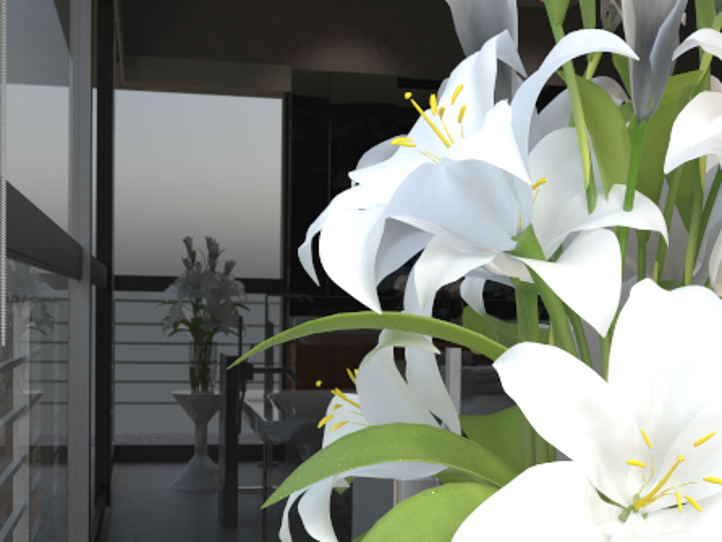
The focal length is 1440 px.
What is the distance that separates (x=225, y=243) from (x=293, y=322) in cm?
29

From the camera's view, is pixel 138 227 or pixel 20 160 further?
pixel 138 227

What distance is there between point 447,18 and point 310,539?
61.8 inches

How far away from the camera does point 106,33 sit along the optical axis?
4.12 meters

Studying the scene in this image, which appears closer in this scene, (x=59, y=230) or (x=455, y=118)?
(x=455, y=118)

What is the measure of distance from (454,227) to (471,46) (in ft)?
0.64

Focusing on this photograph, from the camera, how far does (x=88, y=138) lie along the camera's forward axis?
404cm

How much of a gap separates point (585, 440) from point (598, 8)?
3.74 m

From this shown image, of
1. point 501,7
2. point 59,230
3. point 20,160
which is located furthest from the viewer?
point 20,160

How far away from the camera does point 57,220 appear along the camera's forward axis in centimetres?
399

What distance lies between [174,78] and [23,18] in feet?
2.78

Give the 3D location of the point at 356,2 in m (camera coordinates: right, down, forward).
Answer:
(-0.01, -0.77, 4.22)

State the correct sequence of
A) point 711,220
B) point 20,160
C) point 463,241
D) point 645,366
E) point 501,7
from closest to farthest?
point 645,366, point 463,241, point 501,7, point 711,220, point 20,160

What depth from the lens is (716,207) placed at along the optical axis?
1008 millimetres

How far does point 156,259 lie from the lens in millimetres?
4121

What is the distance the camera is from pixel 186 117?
4.14 meters

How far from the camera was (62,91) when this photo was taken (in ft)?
13.9

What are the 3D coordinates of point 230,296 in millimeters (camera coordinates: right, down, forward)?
(-364, 76, 4147)

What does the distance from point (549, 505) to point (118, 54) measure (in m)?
3.56

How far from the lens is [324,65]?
420 centimetres

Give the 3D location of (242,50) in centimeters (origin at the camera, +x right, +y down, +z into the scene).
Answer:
(-33, -62, 417)

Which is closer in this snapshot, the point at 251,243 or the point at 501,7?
the point at 501,7

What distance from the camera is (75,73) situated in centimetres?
482
